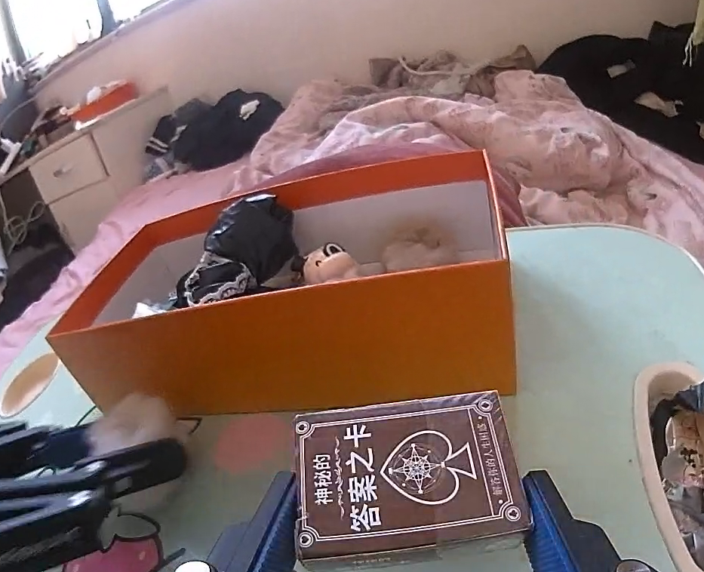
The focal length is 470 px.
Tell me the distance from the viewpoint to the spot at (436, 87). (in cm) 111.9 centimeters
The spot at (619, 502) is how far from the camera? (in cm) 12.9 centimeters
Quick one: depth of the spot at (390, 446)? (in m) 0.109 meters
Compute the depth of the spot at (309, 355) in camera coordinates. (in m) 0.187 meters
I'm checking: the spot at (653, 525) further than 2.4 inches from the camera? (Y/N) Y
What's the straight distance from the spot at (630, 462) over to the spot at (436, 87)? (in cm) 114.4 centimeters
